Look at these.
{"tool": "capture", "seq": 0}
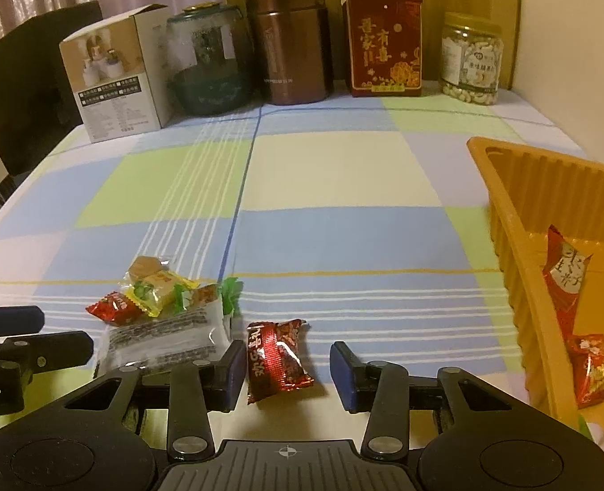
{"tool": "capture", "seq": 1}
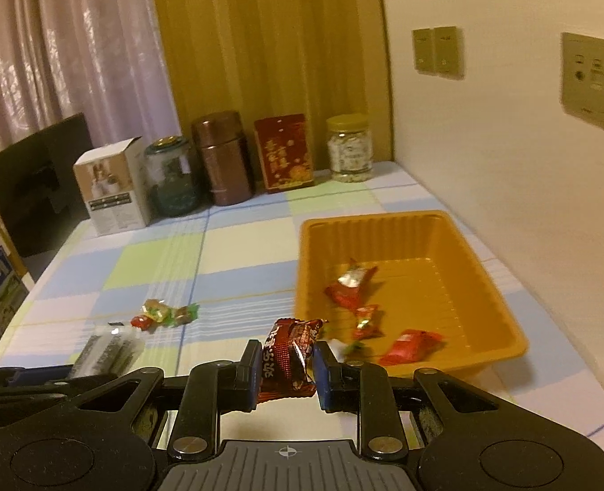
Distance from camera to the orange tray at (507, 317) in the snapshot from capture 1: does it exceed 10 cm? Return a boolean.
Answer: True
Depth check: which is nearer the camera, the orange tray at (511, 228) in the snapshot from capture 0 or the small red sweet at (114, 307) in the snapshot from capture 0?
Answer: orange tray
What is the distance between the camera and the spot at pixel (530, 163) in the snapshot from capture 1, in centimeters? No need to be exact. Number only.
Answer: 34
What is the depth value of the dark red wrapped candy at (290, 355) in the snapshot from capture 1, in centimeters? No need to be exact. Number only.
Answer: 13
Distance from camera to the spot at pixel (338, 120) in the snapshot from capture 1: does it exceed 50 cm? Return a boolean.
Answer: True
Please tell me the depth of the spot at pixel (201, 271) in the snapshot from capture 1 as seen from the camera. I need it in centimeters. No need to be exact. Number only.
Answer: 51
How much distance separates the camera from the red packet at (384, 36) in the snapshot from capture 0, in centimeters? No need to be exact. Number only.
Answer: 38
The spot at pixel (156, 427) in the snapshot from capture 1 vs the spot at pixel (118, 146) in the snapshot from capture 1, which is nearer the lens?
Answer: spot at pixel (156, 427) in the snapshot from capture 1
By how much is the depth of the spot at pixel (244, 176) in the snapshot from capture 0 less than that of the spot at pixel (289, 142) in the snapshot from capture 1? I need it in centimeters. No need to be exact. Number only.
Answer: 36
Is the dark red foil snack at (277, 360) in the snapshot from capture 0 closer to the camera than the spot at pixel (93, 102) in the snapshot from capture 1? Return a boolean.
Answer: True
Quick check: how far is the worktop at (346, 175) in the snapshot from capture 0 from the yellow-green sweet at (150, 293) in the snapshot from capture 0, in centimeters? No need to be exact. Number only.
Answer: 20
